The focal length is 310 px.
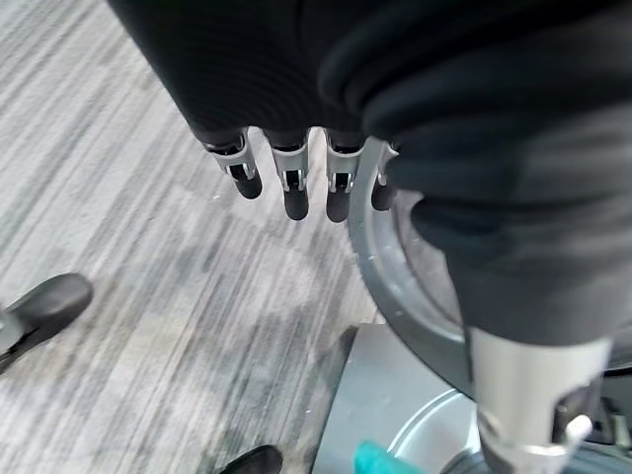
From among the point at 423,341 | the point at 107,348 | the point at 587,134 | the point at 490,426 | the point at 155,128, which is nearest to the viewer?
the point at 587,134

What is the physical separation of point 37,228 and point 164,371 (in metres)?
0.277

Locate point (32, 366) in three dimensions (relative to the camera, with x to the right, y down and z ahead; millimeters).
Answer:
(-395, 154, 420)

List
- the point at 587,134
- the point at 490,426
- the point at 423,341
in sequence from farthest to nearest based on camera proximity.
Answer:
the point at 423,341
the point at 490,426
the point at 587,134

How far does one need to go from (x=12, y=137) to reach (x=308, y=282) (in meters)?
0.513

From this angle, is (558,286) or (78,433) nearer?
(558,286)

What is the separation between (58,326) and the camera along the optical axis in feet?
1.414

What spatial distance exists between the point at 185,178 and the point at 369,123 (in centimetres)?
54.9

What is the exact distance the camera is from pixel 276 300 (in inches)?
23.58

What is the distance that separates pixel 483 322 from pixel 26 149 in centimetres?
62.0

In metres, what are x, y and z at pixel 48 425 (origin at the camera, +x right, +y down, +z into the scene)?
(-0.374, 0.235, 0.421)

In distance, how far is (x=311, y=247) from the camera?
651mm

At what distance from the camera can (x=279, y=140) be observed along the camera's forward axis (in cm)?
11.8

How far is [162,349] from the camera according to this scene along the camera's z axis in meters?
0.496

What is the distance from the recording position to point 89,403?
0.445 meters

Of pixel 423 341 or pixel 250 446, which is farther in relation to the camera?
pixel 250 446

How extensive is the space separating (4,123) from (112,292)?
0.924ft

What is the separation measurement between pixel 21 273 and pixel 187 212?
235 millimetres

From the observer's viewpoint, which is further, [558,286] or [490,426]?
[490,426]

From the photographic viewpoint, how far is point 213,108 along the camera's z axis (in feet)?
0.255

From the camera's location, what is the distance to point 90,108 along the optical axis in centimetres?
49.0

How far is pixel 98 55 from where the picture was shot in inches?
19.82

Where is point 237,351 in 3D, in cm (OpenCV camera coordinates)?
(-15.0, 17.3, 55.1)
